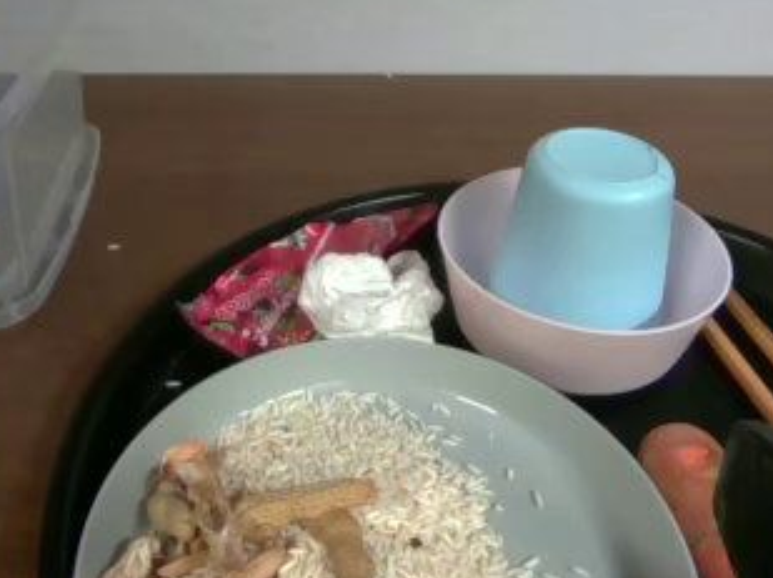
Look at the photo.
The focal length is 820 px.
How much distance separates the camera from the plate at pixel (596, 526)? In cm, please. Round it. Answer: 28 cm
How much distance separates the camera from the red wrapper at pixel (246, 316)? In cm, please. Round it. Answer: 36 cm
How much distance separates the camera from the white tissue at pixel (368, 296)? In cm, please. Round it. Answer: 35 cm
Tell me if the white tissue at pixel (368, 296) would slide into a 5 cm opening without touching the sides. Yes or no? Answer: Yes
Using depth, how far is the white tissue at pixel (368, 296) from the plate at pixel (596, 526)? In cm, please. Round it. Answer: 12 cm
